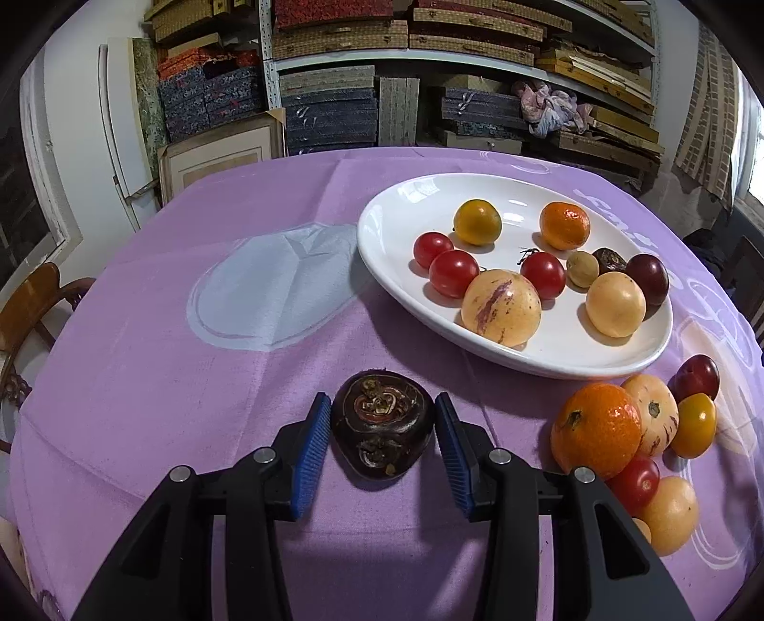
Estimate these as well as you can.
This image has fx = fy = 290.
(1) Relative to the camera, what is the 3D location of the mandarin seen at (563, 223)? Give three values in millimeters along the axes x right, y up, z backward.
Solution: [151, 86, -202]
